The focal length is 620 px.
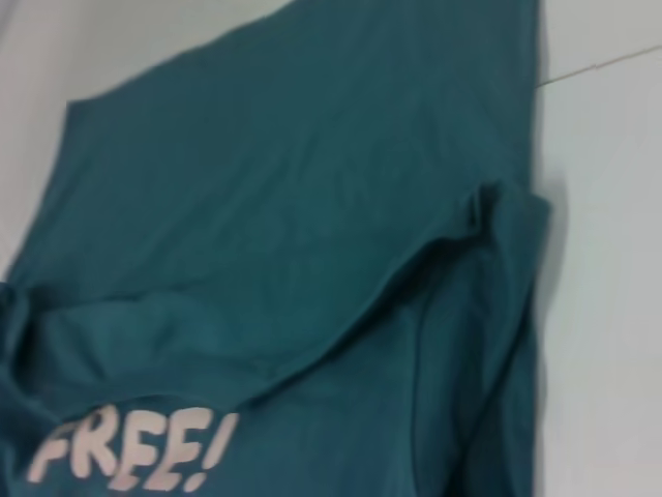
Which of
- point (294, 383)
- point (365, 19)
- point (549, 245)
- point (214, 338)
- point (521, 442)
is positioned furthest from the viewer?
point (365, 19)

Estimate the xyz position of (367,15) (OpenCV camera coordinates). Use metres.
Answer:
(0.024, -0.185, 0.494)

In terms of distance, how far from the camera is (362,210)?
402mm

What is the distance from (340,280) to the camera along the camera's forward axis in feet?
1.266

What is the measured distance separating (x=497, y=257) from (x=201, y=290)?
8.91 inches

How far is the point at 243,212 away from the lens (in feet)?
1.544

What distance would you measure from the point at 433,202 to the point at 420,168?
2.9cm

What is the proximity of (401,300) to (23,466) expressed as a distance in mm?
327

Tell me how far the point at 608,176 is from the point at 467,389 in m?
0.129

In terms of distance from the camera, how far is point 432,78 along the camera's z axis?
0.421 meters

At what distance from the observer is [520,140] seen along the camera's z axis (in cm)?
35.8

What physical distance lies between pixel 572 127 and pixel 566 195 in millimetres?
42

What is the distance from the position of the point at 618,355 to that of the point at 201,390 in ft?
0.832

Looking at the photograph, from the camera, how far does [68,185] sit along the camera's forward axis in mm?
650

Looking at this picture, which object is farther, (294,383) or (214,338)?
(214,338)

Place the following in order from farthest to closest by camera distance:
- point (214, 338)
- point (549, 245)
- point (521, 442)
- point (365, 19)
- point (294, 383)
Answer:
point (365, 19) → point (214, 338) → point (294, 383) → point (549, 245) → point (521, 442)

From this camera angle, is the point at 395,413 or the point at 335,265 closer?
the point at 395,413

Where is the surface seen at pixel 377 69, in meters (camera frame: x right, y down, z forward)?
(0.029, -0.132, 0.458)

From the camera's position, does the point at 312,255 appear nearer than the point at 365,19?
Yes

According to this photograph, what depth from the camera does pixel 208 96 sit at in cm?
57.6

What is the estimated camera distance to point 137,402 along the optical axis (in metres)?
0.437

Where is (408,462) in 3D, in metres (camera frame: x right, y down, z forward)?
(0.033, 0.098, 0.292)

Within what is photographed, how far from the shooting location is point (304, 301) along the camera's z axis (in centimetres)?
39.5
